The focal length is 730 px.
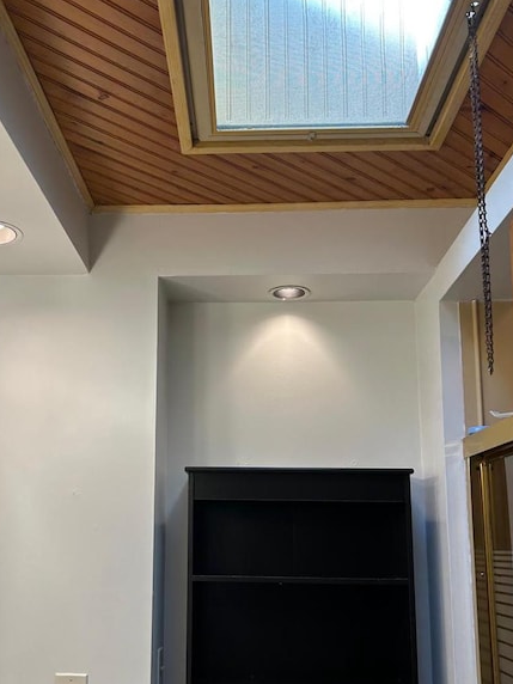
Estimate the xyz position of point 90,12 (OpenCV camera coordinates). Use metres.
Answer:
(-0.33, -0.65, 1.49)

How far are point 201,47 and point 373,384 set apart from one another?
1.32 meters

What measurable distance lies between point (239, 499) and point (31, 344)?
0.81 meters

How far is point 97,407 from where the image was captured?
7.26 feet

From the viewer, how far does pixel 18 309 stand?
2.29m

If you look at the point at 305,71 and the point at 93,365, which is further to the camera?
the point at 93,365

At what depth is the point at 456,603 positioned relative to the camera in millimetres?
2042

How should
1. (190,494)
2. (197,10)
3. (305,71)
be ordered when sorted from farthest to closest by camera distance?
(190,494) → (305,71) → (197,10)

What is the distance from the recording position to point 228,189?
224 centimetres

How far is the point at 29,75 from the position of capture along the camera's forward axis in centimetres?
165

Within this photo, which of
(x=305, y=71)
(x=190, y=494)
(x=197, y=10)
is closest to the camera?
(x=197, y=10)

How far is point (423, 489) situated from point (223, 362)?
2.61ft

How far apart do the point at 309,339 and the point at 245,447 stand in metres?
0.44

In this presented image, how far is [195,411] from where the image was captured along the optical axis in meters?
2.49

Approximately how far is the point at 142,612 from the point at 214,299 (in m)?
1.07

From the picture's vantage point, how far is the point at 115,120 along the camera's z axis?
187 centimetres

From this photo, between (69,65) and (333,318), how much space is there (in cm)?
128

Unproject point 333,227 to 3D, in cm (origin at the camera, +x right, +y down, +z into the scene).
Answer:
(24, -36, 236)

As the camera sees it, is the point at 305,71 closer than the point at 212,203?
Yes

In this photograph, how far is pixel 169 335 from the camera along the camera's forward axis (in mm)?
2553

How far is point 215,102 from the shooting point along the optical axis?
1.80 m

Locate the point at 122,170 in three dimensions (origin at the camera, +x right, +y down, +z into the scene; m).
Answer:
(-0.39, -0.49, 2.13)
